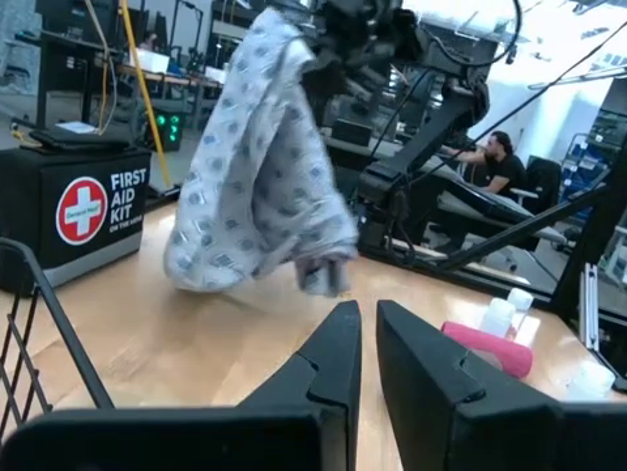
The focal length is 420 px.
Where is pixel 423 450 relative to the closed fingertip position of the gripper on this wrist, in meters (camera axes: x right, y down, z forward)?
(0.004, 0.017, -0.038)

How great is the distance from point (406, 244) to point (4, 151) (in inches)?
23.58

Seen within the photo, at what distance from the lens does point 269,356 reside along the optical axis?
16.22 inches

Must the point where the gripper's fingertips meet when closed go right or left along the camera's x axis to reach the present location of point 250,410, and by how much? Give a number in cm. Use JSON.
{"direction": "left", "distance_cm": 2.0}

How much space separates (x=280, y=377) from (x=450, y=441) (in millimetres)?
27

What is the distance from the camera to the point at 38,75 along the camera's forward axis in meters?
4.09

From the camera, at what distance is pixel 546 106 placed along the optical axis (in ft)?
13.08

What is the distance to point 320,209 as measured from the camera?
0.44m

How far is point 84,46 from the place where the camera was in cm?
391.0

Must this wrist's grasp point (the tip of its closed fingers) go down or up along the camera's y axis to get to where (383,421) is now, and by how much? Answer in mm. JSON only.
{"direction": "down", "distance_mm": 141}

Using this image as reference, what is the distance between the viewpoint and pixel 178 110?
494.2 centimetres

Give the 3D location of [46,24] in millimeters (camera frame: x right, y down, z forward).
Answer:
(-2324, -1838, 3762)

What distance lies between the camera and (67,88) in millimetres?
4087

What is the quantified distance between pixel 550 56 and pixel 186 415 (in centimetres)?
516.6

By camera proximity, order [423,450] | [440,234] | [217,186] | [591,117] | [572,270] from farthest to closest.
[591,117], [440,234], [572,270], [217,186], [423,450]

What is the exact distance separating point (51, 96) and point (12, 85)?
1.354ft

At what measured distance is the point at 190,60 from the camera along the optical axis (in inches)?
178.23

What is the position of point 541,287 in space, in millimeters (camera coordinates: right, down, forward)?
(444, 100, 801)

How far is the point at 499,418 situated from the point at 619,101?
4.80 metres

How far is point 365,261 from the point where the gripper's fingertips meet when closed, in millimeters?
631

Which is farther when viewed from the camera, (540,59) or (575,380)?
(540,59)

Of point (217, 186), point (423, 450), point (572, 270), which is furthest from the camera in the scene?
point (572, 270)

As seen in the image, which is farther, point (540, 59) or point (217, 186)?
point (540, 59)

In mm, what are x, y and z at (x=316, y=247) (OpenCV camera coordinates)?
(4, 13, 446)

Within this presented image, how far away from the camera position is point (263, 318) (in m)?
0.48

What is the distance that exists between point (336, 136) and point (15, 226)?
923 mm

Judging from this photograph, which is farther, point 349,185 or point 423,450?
point 349,185
